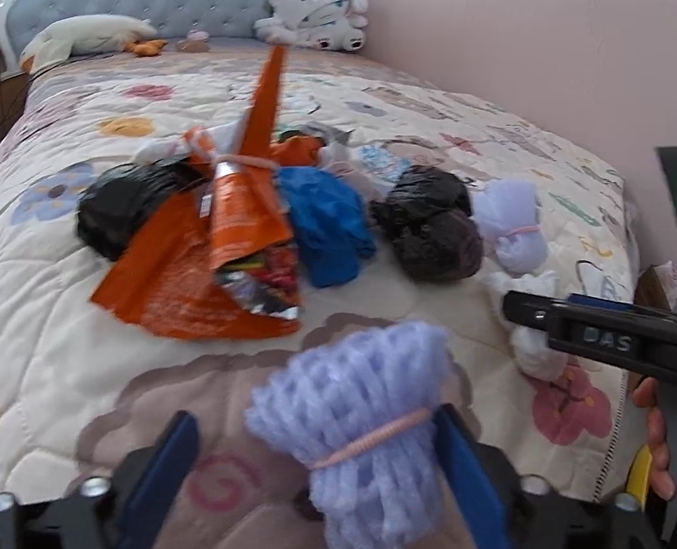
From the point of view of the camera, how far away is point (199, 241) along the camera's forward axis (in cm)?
14.7

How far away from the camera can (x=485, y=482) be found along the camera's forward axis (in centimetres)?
7.1

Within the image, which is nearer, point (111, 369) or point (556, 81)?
point (111, 369)

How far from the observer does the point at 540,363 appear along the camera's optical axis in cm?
18.4

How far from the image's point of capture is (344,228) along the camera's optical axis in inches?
7.06

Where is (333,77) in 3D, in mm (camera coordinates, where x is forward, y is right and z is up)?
(866, -6, 533)

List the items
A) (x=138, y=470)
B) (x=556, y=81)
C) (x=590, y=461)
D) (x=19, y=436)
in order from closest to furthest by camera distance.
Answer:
(x=138, y=470) → (x=19, y=436) → (x=590, y=461) → (x=556, y=81)

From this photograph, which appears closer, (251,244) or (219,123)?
(251,244)

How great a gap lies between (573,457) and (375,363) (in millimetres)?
155

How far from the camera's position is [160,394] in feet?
0.383

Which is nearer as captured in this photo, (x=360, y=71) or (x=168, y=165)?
(x=168, y=165)

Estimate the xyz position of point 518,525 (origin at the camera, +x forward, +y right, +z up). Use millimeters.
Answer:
(56, 41, -52)

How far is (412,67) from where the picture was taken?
1813 millimetres

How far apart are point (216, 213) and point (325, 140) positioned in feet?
0.670

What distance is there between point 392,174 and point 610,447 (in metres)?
0.312

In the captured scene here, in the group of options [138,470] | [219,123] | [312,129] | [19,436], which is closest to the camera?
[138,470]

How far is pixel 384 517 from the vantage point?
0.086 m

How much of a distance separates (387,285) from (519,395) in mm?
101

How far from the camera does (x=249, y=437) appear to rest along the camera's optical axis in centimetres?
11.5

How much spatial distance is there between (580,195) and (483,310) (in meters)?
0.642

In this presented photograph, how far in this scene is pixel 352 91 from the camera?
744 mm

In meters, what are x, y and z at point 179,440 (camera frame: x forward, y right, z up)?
(0.086, -0.044, -0.046)

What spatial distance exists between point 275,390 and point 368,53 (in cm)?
238.9
